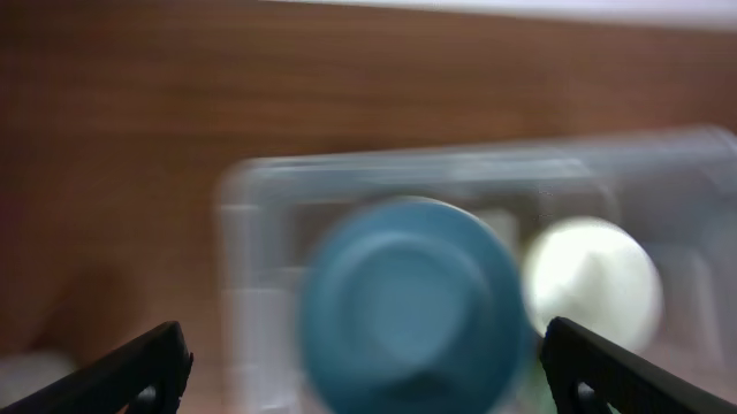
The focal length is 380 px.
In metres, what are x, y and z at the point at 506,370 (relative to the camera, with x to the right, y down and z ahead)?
(0.120, 0.144, 0.328)

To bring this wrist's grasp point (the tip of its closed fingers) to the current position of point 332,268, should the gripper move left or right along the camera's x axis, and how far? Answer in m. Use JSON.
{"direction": "left", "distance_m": 0.033}

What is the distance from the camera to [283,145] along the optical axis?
39.8 centimetres

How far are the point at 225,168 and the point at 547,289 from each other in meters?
0.340

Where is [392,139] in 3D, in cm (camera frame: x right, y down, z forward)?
(2.4, -7.4, 40.6)

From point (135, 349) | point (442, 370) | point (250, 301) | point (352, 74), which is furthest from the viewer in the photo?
point (352, 74)

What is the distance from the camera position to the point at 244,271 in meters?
0.384

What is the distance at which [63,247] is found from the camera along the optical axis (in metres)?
0.374

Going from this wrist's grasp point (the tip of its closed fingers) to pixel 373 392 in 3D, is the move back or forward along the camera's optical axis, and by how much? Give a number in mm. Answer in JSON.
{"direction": "forward", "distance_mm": 242}

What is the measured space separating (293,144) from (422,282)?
0.644ft

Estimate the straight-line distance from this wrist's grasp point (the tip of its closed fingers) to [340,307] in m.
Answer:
0.266

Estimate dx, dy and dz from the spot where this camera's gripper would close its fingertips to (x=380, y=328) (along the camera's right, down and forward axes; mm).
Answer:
(11, 83, 266)

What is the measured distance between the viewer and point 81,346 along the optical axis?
1.204 feet

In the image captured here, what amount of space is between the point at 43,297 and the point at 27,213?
0.284 feet

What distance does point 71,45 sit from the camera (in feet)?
1.282

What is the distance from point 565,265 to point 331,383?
9.36 inches

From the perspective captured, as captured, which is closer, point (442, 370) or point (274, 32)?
point (442, 370)

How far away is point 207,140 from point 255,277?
0.152 metres

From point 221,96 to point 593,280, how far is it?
0.423 meters

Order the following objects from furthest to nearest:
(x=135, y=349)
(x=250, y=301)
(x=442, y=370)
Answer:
(x=250, y=301), (x=442, y=370), (x=135, y=349)

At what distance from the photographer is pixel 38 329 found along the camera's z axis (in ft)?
1.200

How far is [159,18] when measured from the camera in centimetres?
39.9

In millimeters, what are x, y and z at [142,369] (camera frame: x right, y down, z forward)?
(-47, 33, 76)

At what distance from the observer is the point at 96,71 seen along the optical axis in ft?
1.280

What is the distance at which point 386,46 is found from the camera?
0.415 meters

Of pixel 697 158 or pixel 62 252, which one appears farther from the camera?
pixel 697 158

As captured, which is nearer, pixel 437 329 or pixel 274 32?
pixel 437 329
